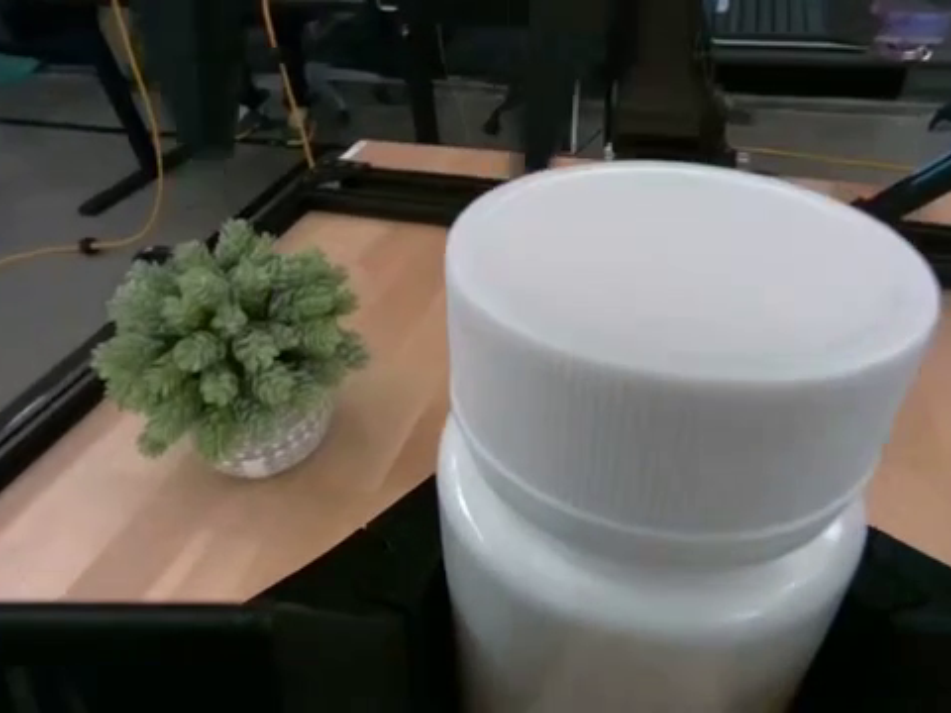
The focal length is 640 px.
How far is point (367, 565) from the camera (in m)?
0.066
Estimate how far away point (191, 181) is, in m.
2.930
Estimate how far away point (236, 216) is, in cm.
265.1
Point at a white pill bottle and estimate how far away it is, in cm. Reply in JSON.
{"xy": [692, 313], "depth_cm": 4.8}
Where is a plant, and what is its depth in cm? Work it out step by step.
Location: (228, 353)
Edge pixels: (182, 246), (274, 429)
Size in pixels = √((274 − 182)² + (429 − 246)²) = 205 px
True size ≈ 12.0 cm
Depth = focal length × true size ÷ size in pixels = 640 × 12.0 ÷ 205 = 37.5 cm
